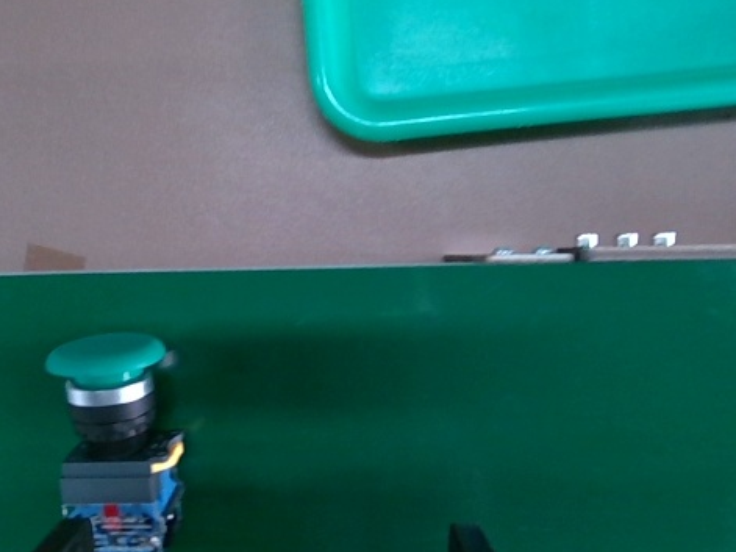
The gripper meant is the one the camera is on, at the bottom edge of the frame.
Between the green-capped button located at [102, 362] and the tray located at [439, 38], the end effector is closest to the green-capped button.
